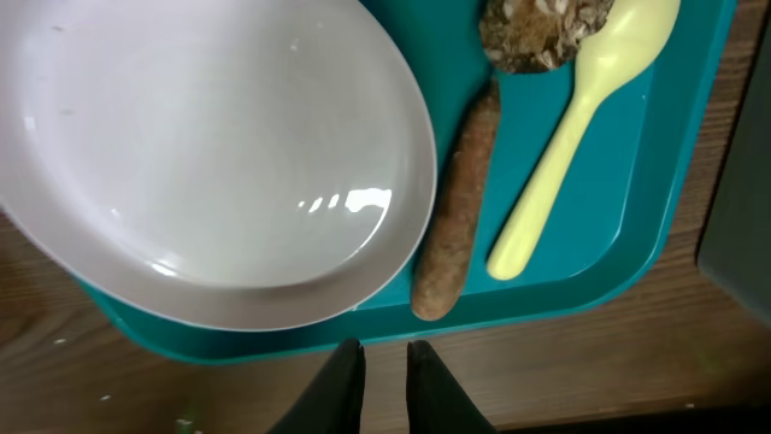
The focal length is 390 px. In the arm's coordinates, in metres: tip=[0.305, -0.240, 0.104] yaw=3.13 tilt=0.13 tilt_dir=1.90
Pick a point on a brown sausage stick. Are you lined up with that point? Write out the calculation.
Brown sausage stick: pixel (458, 206)
Where the gripper would land: (375, 169)
Gap right in the image ≈ 0.037 m
Gap up in the image ≈ -0.012 m
Image right, in the arm's axes = (cos(yaw), sin(yaw)) = (cos(3.13), sin(3.13)) = (-1.000, 0.012)
Image up, in the arm's axes = (-sin(yaw), cos(yaw)) = (-0.012, -1.000)
Move = gap right * image right + gap up * image up = 0.037 * (-1.000, 0.012) + (-0.012) * (-0.012, -1.000) = (-0.037, 0.012) m
New position = tip + move = (0.305, -0.240) + (-0.037, 0.012) = (0.268, -0.228) m
Length of the move = sqrt((-0.037)^2 + 0.012^2) = 0.039 m
Lined up (within 0.02 m)? 0.039 >= 0.02, so no
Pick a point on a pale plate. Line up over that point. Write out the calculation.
Pale plate: pixel (206, 157)
Where the gripper would land: (375, 169)
Gap right in the image ≈ -0.077 m
Gap up in the image ≈ 0.005 m
Image right, in the arm's axes = (cos(yaw), sin(yaw)) = (cos(3.13), sin(3.13)) = (-1.000, 0.012)
Image up, in the arm's axes = (-sin(yaw), cos(yaw)) = (-0.012, -1.000)
Move = gap right * image right + gap up * image up = -0.077 * (-1.000, 0.012) + 0.005 * (-0.012, -1.000) = (0.077, -0.006) m
New position = tip + move = (0.305, -0.240) + (0.077, -0.006) = (0.382, -0.246) m
Length of the move = sqrt(0.077^2 + (-0.006)^2) = 0.077 m
Lined up before the move (within 0.02 m)? 0.077 >= 0.02, so no
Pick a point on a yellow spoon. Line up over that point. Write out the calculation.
Yellow spoon: pixel (566, 133)
Where the gripper would land: (375, 169)
Gap right in the image ≈ 0.086 m
Gap up in the image ≈ 0.018 m
Image right, in the arm's axes = (cos(yaw), sin(yaw)) = (cos(3.13), sin(3.13)) = (-1.000, 0.012)
Image up, in the arm's axes = (-sin(yaw), cos(yaw)) = (-0.012, -1.000)
Move = gap right * image right + gap up * image up = 0.086 * (-1.000, 0.012) + 0.018 * (-0.012, -1.000) = (-0.086, -0.017) m
New position = tip + move = (0.305, -0.240) + (-0.086, -0.017) = (0.219, -0.257) m
Length of the move = sqrt((-0.086)^2 + (-0.017)^2) = 0.088 m
Lined up before the move (within 0.02 m)? 0.088 >= 0.02, so no
